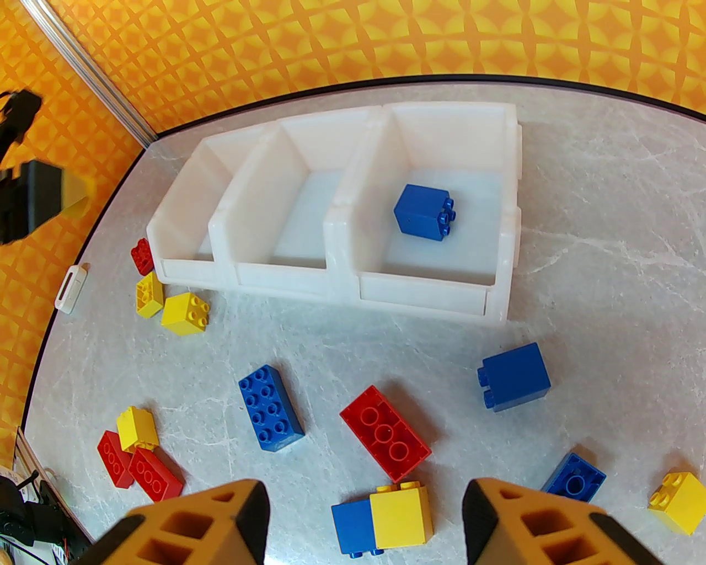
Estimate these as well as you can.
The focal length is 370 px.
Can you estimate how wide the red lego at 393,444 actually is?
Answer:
roughly 3.1 cm
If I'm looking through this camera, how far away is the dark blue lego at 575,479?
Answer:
roughly 18.0 cm
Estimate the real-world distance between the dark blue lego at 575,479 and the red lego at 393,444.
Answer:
roughly 12.5 cm
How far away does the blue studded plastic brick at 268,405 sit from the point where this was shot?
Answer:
roughly 27.8 cm
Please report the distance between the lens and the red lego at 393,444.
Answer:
roughly 23.0 cm
